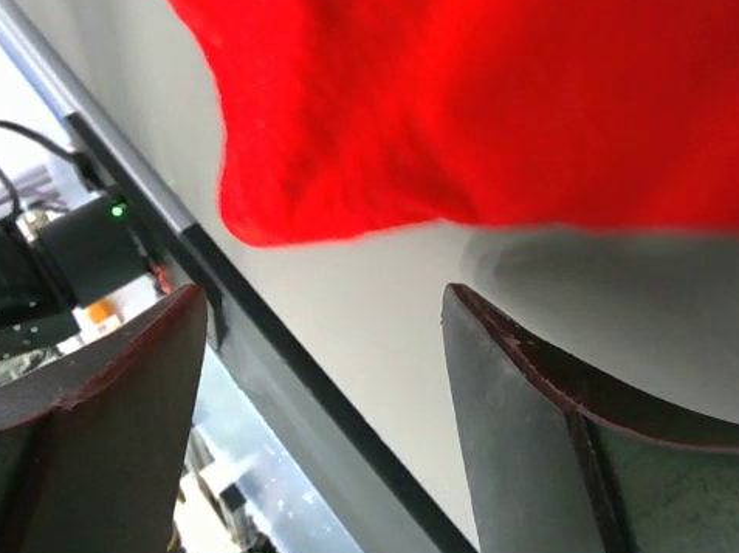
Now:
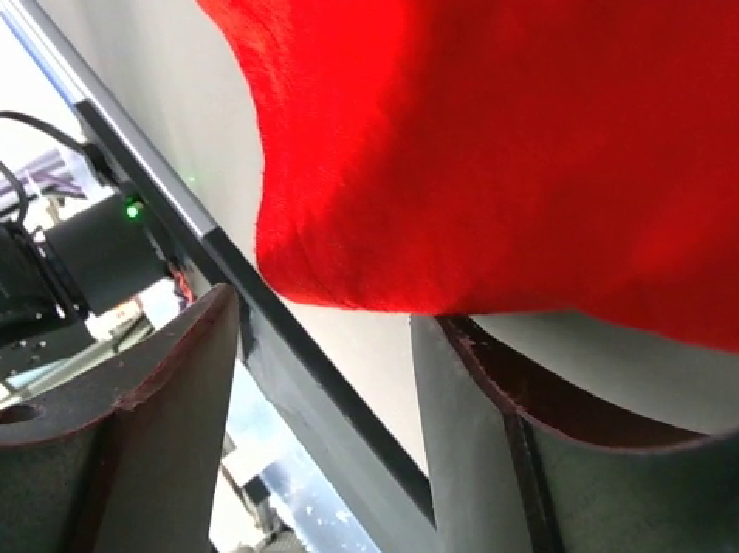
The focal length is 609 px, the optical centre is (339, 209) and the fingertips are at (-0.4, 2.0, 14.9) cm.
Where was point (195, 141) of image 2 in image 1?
[177, 148]
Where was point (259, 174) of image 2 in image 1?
[222, 145]
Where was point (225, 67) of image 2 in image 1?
[200, 74]
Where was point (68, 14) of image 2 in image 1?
[64, 36]
